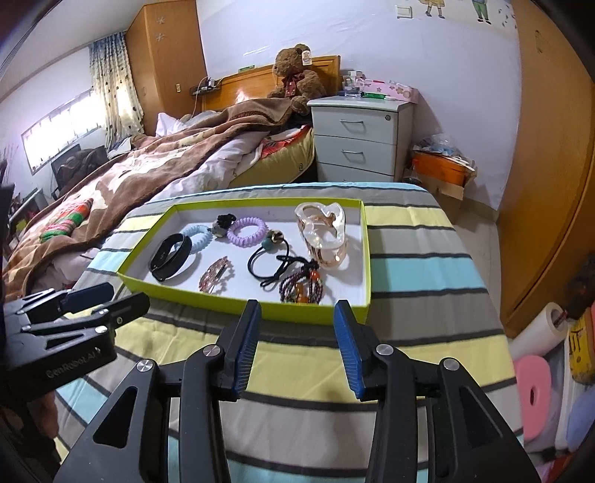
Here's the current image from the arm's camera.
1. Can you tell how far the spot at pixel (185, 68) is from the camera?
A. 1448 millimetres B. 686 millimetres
A
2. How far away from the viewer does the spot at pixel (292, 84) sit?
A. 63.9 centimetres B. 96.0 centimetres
B
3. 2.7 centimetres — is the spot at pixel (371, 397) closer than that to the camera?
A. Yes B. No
B
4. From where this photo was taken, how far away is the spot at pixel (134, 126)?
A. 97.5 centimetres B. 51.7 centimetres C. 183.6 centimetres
C
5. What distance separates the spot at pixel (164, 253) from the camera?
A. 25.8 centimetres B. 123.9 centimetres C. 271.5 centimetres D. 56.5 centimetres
A
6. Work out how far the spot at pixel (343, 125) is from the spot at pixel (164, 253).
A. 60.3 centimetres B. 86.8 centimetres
B
